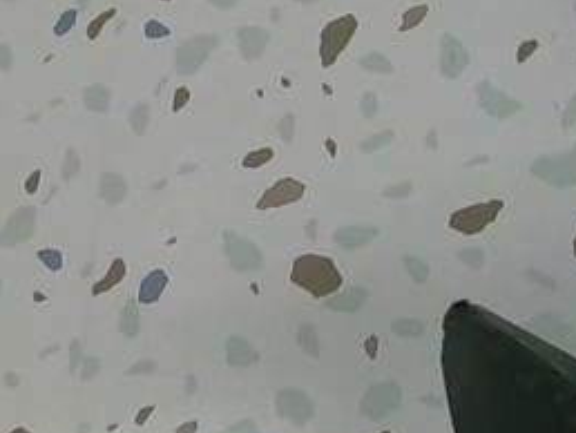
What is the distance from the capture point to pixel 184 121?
0.384 metres

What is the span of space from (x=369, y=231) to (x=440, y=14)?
93 millimetres

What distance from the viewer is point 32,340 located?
374mm

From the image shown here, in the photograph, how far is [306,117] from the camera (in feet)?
1.185

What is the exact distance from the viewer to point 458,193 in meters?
0.325

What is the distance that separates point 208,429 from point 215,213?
0.288 ft

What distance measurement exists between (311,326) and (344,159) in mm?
67

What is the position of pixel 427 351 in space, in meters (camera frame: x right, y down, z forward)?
(0.047, 0.047, 0.309)

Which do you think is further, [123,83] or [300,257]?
[123,83]

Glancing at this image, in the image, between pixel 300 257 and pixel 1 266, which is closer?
pixel 300 257

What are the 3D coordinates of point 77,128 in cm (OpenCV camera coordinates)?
(-10.0, -4.1, 40.7)

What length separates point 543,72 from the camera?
330mm

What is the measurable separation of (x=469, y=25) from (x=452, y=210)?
0.251 ft

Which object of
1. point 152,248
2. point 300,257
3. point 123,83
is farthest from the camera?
point 123,83

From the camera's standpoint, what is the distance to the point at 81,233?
1.258 feet

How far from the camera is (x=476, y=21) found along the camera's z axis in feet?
1.139

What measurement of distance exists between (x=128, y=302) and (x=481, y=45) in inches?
6.80

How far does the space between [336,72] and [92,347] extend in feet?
0.497

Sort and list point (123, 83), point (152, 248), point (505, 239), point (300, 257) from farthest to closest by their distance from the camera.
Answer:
point (123, 83) → point (152, 248) → point (300, 257) → point (505, 239)

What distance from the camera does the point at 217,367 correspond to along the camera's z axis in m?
0.336

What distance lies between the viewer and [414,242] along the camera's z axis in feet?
1.067

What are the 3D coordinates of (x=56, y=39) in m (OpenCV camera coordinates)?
(-0.116, -0.089, 0.432)
